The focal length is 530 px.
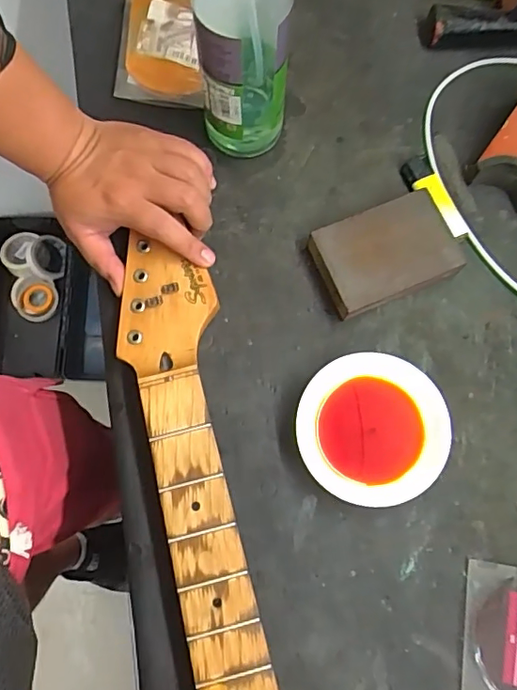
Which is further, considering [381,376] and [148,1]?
[148,1]

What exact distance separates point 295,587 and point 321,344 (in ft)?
0.573

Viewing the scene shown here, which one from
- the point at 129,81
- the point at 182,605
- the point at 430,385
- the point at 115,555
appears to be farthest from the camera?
the point at 115,555

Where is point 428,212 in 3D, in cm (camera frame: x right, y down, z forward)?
(13.1, -10.2, 40.8)

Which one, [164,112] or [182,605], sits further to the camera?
[164,112]

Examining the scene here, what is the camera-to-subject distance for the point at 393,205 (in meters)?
0.408

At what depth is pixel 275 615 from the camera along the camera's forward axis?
0.363 metres

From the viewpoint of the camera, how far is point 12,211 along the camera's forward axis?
1119 mm

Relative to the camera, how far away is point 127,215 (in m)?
0.381

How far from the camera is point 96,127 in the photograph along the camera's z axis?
0.416 m

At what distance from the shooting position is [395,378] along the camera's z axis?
0.379 m

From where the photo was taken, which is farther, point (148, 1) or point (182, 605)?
point (148, 1)

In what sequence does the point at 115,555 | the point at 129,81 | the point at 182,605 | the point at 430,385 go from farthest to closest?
the point at 115,555 → the point at 129,81 → the point at 430,385 → the point at 182,605

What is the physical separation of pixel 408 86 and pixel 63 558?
0.895 m

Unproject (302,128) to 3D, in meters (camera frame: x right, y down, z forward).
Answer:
(0.037, -0.184, 0.448)

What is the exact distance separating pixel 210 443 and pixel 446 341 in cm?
19.7

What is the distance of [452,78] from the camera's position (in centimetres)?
46.0

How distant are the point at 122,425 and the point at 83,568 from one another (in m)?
0.703

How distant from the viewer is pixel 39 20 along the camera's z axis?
72.5 centimetres

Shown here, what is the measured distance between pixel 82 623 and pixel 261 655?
84.1 centimetres

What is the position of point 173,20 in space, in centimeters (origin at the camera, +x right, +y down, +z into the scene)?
(-7.5, -28.5, 46.4)

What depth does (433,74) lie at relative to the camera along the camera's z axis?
45.7cm

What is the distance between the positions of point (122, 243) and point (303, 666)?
1.089ft
